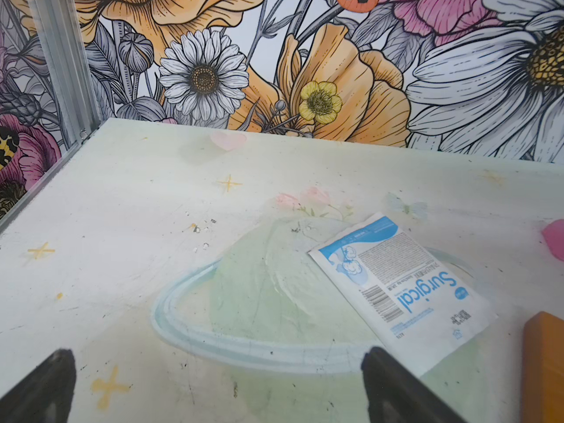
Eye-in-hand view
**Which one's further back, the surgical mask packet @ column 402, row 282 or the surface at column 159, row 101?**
The surface at column 159, row 101

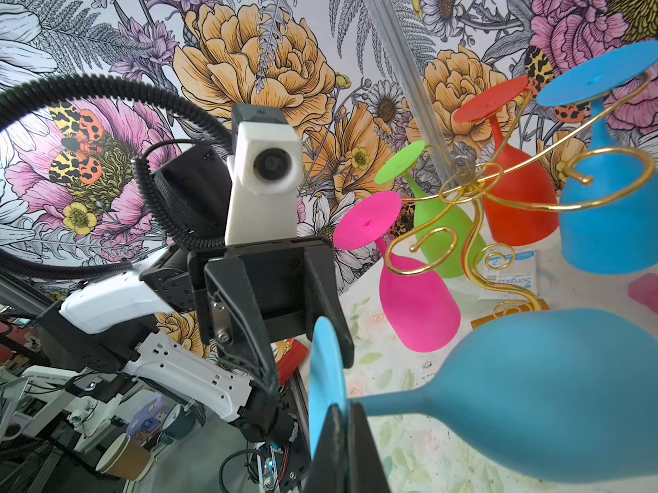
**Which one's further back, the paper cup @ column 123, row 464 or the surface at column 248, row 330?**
The paper cup @ column 123, row 464

